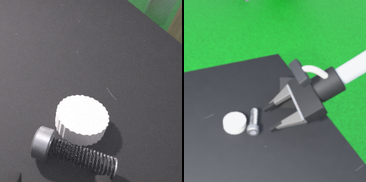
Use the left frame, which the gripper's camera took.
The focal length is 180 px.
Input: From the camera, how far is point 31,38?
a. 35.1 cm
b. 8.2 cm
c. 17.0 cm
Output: a.
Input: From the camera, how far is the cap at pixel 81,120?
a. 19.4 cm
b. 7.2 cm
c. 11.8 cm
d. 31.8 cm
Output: a.
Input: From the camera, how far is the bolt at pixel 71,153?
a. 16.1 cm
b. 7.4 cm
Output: a.
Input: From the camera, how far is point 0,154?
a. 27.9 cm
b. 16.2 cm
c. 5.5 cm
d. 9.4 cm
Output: b.
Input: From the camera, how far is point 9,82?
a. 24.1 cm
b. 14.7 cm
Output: a.
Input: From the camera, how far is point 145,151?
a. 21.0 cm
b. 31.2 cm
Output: a.
